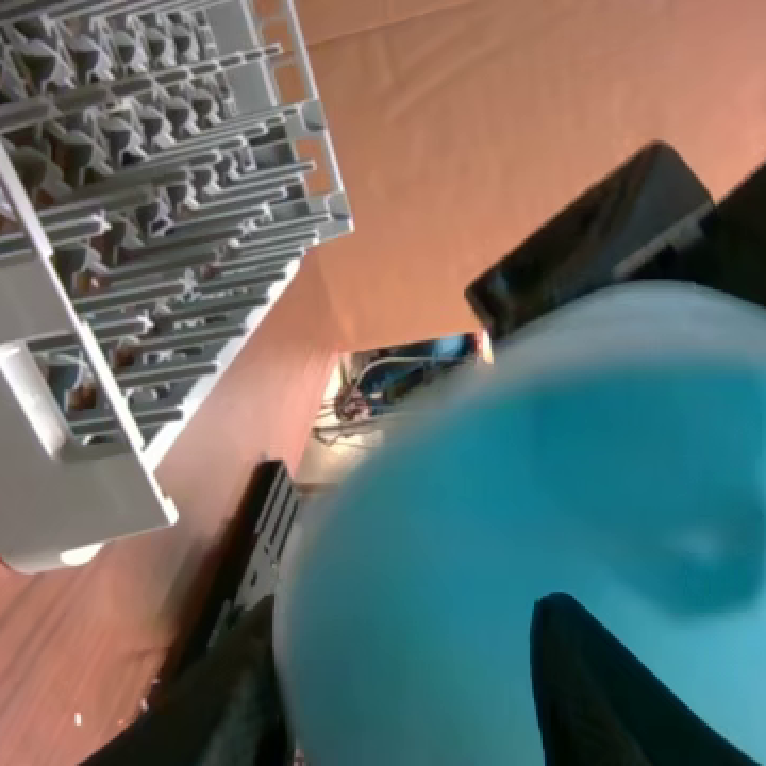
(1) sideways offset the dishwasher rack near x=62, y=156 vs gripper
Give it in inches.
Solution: Roughly 9 inches to the left for the dishwasher rack near x=62, y=156.
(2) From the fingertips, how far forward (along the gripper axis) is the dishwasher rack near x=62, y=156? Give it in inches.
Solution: Still 15 inches.
